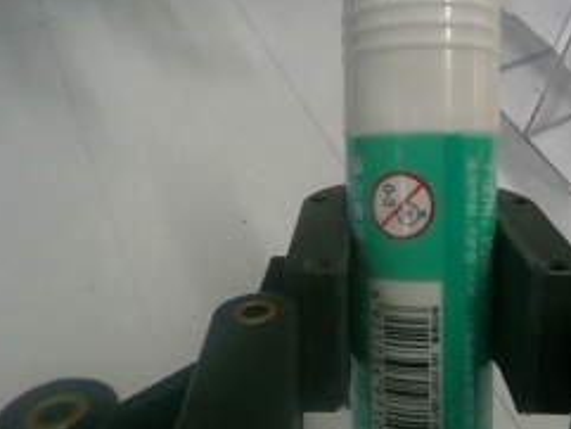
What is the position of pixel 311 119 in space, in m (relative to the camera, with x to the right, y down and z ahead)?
(0.012, -0.043, 0.232)

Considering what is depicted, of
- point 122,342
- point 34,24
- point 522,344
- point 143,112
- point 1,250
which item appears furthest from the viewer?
point 34,24

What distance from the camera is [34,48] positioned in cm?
26.4

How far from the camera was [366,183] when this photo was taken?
0.08 meters

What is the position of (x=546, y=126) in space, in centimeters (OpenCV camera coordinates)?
(11.4, -3.9, 21.0)

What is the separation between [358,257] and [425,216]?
0.55 inches

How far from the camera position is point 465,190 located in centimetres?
7.7

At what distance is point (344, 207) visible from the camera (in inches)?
3.71

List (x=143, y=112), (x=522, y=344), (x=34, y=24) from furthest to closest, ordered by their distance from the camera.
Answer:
(x=34, y=24)
(x=143, y=112)
(x=522, y=344)

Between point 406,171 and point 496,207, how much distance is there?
0.061 feet

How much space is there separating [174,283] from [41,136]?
95 millimetres

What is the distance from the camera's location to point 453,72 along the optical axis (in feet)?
0.24

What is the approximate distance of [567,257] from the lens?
7.1cm

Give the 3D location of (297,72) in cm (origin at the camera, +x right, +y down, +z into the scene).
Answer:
(0.6, -6.9, 25.1)

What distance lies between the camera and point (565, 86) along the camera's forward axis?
186mm

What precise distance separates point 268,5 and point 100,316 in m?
0.18

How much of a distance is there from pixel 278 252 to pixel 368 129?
4.67 inches

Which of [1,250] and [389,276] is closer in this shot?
[389,276]

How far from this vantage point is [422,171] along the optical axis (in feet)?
0.25

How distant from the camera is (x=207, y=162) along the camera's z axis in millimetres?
221

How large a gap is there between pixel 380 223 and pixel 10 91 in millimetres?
223

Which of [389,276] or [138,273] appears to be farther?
[138,273]

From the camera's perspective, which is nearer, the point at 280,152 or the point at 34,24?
the point at 280,152
